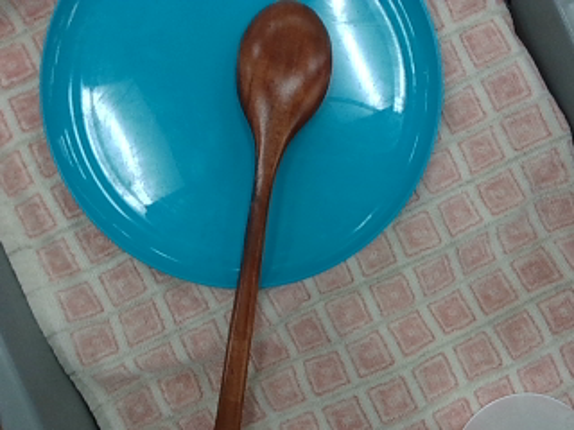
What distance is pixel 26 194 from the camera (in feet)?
0.834

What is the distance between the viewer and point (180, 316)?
0.842ft

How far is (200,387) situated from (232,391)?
0.026 metres

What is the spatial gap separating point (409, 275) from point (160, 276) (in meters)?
0.117

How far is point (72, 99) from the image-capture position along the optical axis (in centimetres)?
24.3

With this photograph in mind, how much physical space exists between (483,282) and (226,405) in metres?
0.132

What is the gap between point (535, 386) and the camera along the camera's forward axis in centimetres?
25.7

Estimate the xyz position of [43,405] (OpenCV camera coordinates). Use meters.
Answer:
(-0.108, 0.082, 0.236)

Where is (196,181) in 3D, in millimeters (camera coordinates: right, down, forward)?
(-45, -15, 250)

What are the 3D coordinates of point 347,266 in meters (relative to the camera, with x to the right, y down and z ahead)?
(0.024, 0.025, 0.257)

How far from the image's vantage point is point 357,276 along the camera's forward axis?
257 millimetres

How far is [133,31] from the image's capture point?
0.799 feet

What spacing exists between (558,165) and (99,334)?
225 mm

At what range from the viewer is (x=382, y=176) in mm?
250

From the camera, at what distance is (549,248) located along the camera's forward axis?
26.0cm

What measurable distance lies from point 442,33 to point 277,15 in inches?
2.95

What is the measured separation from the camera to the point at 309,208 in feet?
0.825

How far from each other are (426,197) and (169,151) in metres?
0.120
